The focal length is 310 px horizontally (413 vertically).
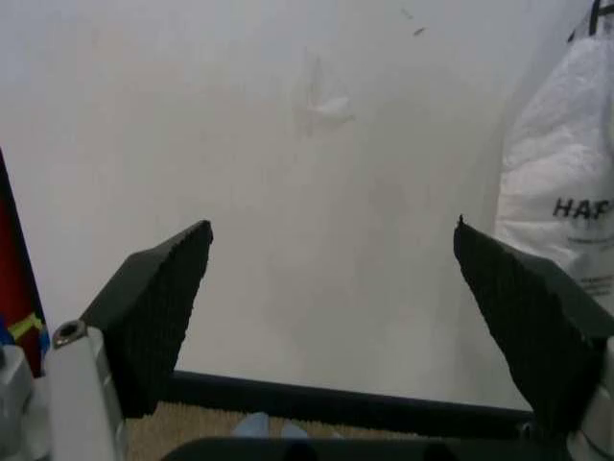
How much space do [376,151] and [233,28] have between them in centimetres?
19.9

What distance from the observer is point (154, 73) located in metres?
0.37

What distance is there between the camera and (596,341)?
0.07 metres

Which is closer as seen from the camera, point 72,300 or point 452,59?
point 452,59

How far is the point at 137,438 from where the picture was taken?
467 millimetres

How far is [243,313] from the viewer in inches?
18.02

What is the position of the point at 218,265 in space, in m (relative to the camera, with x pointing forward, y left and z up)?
(0.439, 0.124, -0.036)

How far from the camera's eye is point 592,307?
0.08m

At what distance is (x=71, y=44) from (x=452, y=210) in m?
0.49

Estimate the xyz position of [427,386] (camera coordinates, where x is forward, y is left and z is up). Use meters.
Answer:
(0.470, -0.186, -0.177)

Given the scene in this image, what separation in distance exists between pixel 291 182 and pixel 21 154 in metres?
0.36

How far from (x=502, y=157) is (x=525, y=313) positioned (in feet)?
1.11

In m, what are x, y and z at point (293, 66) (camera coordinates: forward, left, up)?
(0.360, 0.014, 0.144)

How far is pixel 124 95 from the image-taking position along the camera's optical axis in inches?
14.97

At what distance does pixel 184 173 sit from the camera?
0.40 metres

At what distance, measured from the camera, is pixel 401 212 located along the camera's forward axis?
0.40 m

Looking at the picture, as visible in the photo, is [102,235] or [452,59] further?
[102,235]

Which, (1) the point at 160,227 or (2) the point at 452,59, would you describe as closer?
(2) the point at 452,59

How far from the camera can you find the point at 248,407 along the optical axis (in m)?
0.49

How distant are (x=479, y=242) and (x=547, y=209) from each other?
0.32 meters

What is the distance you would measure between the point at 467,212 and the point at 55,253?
1.905 feet
